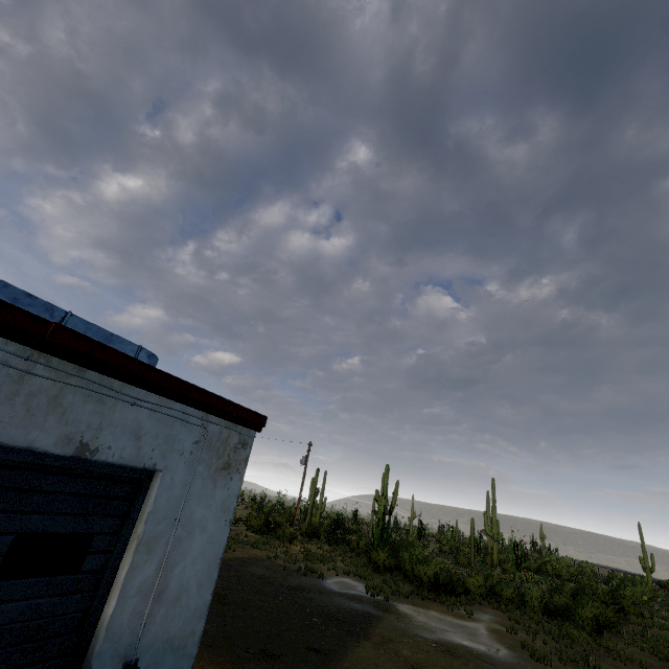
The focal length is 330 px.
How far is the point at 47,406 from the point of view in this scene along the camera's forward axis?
301cm

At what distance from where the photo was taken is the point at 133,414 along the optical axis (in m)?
3.66

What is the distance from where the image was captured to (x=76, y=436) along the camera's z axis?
319 centimetres

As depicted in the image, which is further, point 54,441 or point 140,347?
point 140,347

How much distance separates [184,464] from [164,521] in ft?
2.05

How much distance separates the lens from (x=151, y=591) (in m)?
3.71

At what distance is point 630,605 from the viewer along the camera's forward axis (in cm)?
2342

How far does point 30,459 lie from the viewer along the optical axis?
297 cm

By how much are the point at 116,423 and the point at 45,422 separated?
62 centimetres

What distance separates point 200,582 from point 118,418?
96.3 inches

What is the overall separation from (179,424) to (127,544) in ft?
4.28

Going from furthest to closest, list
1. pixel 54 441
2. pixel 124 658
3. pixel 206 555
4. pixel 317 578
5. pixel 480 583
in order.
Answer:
pixel 480 583, pixel 317 578, pixel 206 555, pixel 124 658, pixel 54 441

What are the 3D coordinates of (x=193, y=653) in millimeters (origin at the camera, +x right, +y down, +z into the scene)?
(-1727, 3923, 4109)

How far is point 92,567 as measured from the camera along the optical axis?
11.1ft

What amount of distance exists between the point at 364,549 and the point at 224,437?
28281 mm

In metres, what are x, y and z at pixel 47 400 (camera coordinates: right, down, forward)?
(-2.58, 0.60, 3.01)

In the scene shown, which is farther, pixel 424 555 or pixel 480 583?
pixel 424 555

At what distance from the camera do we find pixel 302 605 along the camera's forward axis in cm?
1223

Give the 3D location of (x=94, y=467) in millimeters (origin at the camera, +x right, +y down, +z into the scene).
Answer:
(-2440, 1356, 3402)

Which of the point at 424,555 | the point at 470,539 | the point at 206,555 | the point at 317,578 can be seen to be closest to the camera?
the point at 206,555

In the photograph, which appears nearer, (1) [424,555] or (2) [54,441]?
(2) [54,441]

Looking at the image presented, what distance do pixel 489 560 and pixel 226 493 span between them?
47918 millimetres

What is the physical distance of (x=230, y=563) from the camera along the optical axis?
16.7 m
